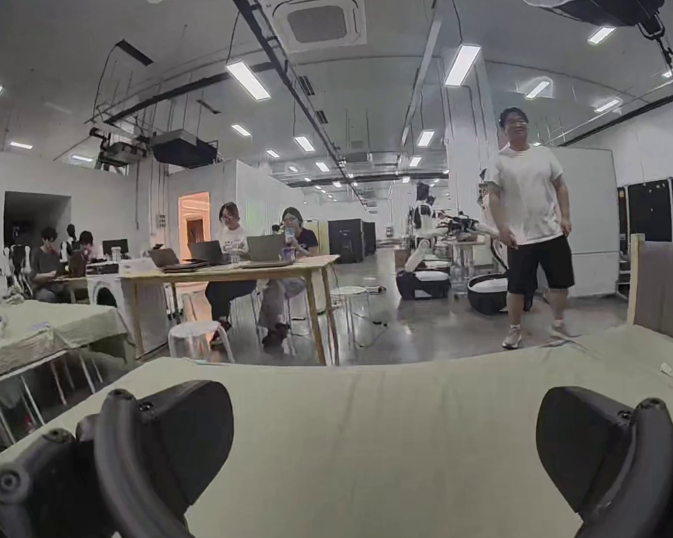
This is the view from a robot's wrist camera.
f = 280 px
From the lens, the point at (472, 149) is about 4.96 metres away.
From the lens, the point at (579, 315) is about 1.94 metres away.
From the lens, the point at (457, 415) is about 0.54 metres away.
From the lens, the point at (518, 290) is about 1.65 metres away.
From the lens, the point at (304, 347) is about 2.33 metres away.
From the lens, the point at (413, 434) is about 0.51 metres away.
